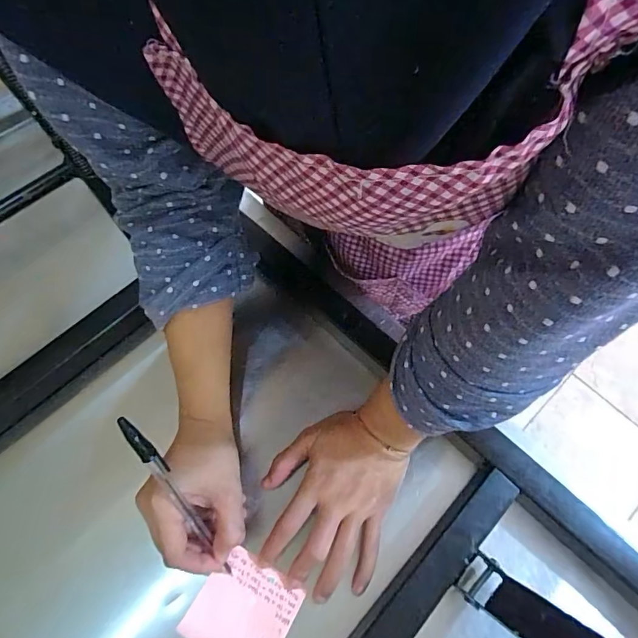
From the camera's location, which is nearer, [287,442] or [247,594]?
[247,594]

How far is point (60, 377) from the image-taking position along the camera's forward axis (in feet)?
1.435

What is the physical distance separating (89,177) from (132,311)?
0.434ft

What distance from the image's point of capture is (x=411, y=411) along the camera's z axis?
0.330 meters

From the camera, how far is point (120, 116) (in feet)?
0.915

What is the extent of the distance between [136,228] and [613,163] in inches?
11.99

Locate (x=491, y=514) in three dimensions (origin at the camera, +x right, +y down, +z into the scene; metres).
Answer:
(0.139, 0.158, 0.363)

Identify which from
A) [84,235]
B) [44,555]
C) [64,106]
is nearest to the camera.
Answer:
[64,106]

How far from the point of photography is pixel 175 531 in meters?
0.325

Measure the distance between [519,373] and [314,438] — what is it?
0.633 feet

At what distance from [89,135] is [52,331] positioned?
304 mm

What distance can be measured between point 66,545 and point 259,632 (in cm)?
19.4

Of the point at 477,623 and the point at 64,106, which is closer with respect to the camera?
the point at 64,106

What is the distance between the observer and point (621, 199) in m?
0.160

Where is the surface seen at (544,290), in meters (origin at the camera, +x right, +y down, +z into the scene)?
(0.102, -0.013, 0.203)

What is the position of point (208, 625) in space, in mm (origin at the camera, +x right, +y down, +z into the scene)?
(-86, 238, 349)

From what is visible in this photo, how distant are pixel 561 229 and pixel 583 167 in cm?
2.8

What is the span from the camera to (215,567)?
35.4 centimetres

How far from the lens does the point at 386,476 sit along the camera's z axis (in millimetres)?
379

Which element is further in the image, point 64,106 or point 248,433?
point 248,433

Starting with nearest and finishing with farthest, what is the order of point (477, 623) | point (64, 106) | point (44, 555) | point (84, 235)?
point (64, 106) < point (477, 623) < point (44, 555) < point (84, 235)

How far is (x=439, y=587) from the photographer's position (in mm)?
340

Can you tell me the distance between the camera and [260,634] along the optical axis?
0.350 m
